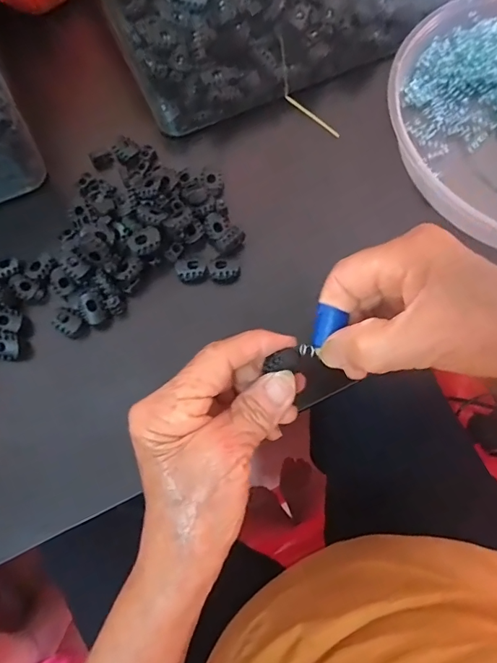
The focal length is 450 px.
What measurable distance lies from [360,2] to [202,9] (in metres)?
0.127

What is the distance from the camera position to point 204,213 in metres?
0.320

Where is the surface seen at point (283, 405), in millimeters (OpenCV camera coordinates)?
(18, 38, 228)

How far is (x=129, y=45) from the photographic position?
1.083 feet

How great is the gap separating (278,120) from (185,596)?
1.114 feet

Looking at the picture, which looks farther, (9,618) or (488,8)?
(9,618)

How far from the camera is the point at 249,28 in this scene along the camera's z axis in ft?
1.100

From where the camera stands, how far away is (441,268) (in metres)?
0.191

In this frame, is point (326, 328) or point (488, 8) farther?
point (488, 8)

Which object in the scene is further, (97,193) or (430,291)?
(97,193)

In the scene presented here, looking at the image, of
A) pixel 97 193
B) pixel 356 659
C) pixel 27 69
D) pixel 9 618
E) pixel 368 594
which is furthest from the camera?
pixel 9 618

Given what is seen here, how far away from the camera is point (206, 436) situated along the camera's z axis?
0.657 feet

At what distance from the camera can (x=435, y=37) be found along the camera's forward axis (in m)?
0.349

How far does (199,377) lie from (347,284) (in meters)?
0.085

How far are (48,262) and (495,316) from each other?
27.7 cm

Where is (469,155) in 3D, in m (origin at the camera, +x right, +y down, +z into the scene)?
(0.169, -0.134, 0.341)

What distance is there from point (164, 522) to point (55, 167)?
0.908ft

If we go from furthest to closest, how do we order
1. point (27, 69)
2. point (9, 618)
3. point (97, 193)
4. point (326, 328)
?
1. point (9, 618)
2. point (27, 69)
3. point (97, 193)
4. point (326, 328)

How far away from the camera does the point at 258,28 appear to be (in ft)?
1.108

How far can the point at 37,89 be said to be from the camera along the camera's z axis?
365 mm

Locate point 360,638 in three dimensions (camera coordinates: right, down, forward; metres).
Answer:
(0.067, 0.182, 0.265)

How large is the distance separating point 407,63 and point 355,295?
238 millimetres

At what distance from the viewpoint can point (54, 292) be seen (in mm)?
312
